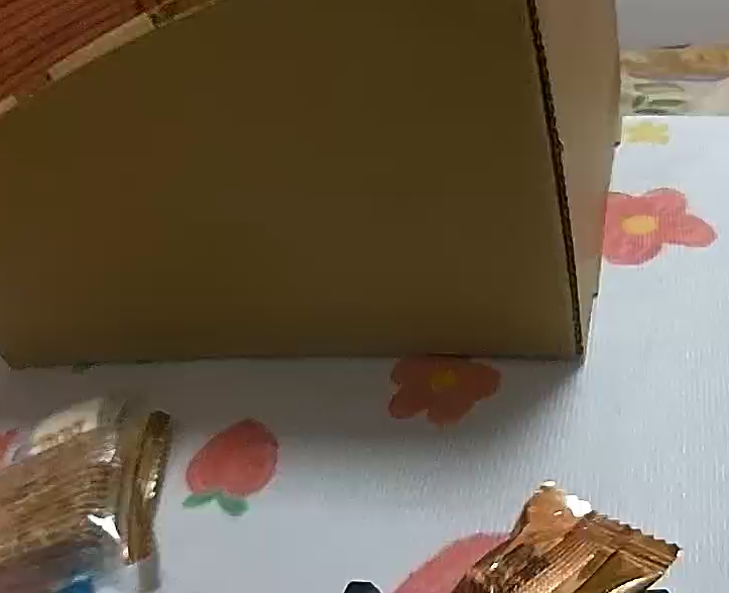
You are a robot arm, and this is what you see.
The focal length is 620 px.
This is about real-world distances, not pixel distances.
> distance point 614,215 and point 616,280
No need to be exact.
about 4 cm
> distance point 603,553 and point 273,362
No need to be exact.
about 14 cm
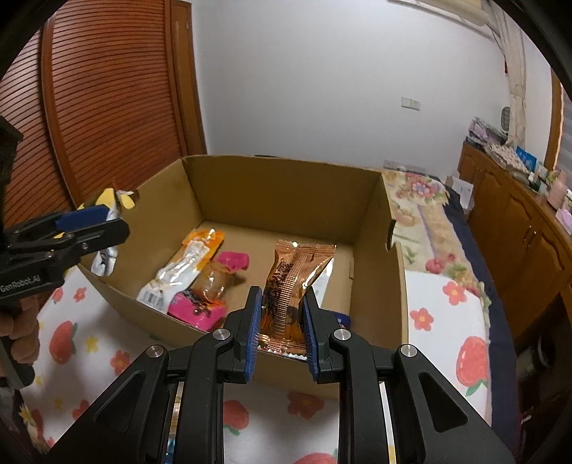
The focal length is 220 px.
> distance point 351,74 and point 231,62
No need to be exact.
about 107 cm
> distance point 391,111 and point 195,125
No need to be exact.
about 181 cm
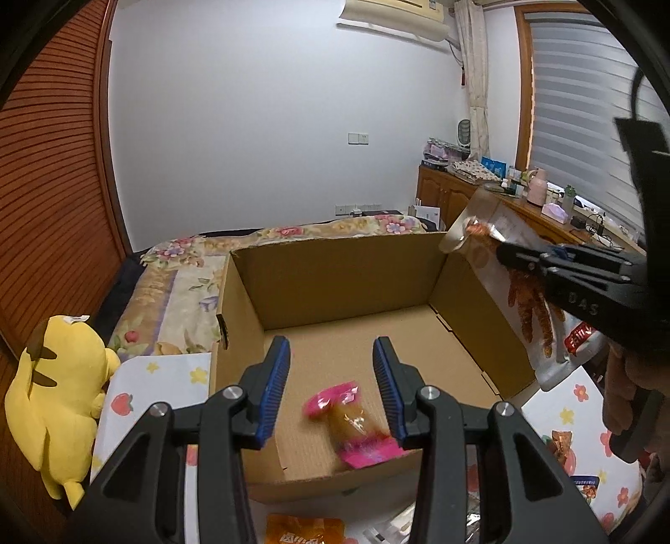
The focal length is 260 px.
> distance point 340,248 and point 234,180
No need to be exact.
about 175 cm
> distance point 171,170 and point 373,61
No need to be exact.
about 175 cm
